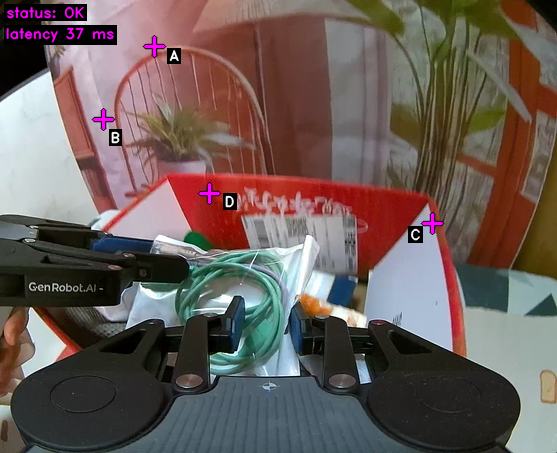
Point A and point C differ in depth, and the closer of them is point C.
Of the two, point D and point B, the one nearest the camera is point D.
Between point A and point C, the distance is 54.1 cm.
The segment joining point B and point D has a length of 50.3 cm.
